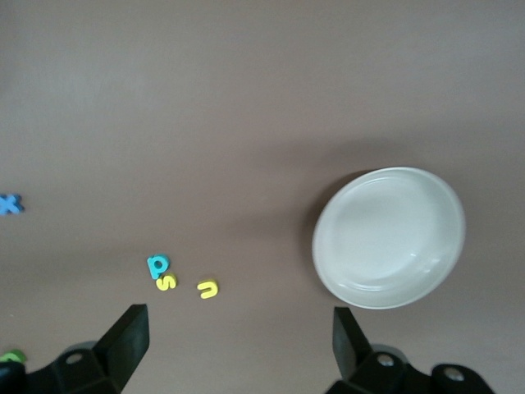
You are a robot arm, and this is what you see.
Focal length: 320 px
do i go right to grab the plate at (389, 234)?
Yes.
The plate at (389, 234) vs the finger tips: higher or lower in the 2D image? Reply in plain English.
In the 2D image, the plate at (389, 234) appears higher than the finger tips.
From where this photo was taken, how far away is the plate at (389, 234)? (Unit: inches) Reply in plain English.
The plate at (389, 234) sits 16.8 inches from the camera.
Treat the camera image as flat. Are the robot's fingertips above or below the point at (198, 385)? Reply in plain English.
In the camera image, the robot's fingertips are above the point at (198, 385).
